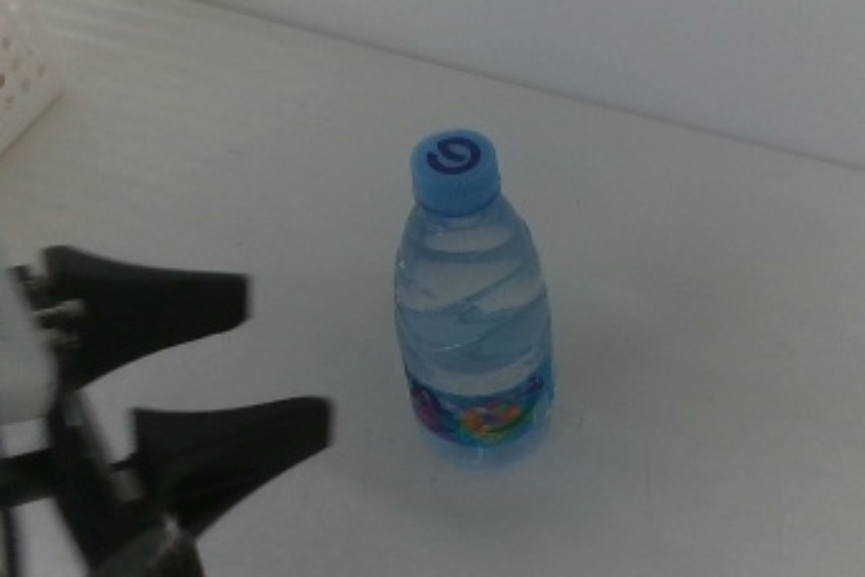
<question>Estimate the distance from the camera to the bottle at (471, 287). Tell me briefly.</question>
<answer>Close to 17.0 inches.</answer>
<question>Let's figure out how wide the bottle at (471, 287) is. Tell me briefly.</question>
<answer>Around 2.4 inches, I'd say.</answer>
